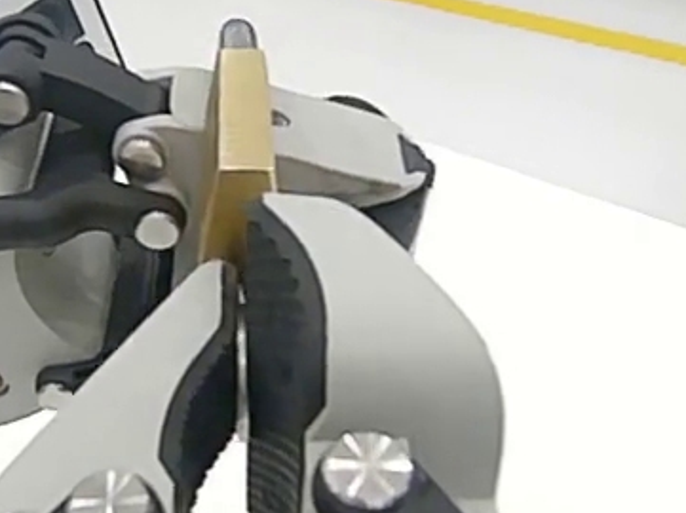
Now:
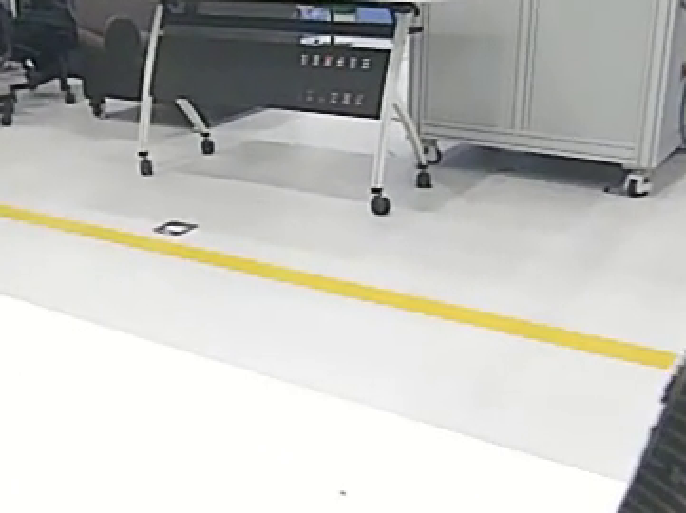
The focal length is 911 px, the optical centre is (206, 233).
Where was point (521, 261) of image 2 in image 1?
out of view
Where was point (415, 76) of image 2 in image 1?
out of view
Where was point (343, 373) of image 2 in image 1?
[579, 132]
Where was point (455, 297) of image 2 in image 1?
out of view
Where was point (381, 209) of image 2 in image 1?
out of view
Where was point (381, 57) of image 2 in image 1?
out of view
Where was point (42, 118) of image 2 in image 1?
out of view
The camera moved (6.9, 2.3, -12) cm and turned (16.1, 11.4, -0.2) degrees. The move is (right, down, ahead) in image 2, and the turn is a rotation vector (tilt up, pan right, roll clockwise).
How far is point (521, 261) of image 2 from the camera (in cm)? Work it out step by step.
Match in image 1: out of view, so can't triangulate
Depth ≈ 271.6 cm
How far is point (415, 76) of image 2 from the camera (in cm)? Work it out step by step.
Match in image 1: out of view, so can't triangulate
Depth ≈ 364.1 cm
